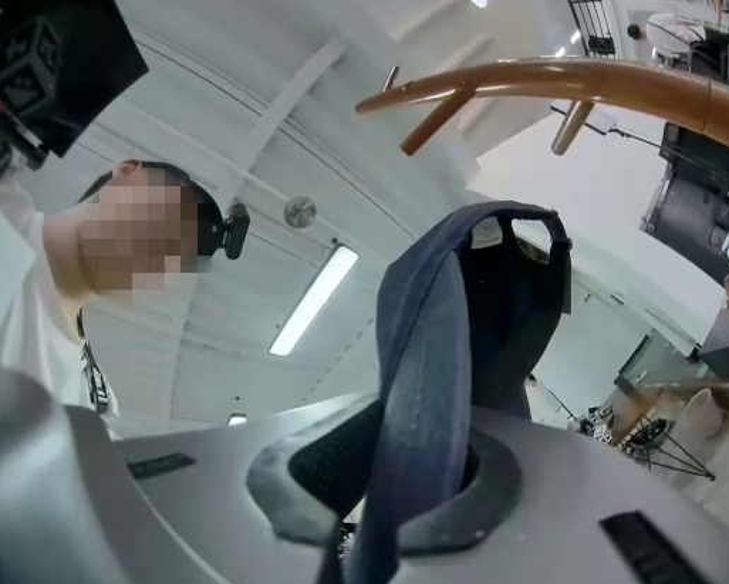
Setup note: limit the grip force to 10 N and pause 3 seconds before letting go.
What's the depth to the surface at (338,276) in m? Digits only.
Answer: 1.72
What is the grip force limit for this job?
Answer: 10 N
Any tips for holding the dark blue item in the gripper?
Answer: Grip the fabric gently but firmly so it doesn't slip or get crushed out of shape.
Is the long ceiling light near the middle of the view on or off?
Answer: It is on and shining white.
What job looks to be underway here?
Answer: A dark blue cap appears to be getting hung on or taken off a wooden rack.
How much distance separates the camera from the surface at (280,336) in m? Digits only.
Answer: 1.88
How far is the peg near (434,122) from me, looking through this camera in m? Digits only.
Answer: 0.18
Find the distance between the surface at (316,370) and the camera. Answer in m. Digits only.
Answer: 2.94
